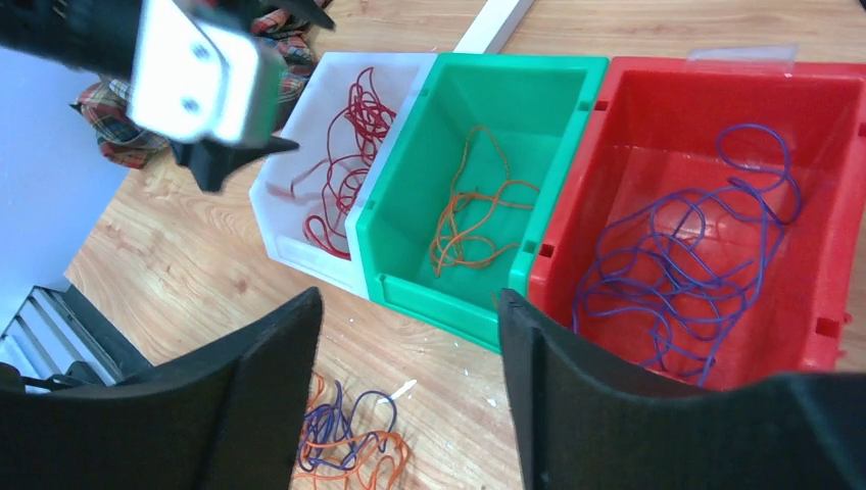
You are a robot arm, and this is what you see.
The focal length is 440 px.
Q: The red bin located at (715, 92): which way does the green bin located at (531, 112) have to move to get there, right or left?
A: right
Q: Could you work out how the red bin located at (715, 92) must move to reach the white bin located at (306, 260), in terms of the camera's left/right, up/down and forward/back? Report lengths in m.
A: 0.251 left / 0.095 down / 0.123 forward
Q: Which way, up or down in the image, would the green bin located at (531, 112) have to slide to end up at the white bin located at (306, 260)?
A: down
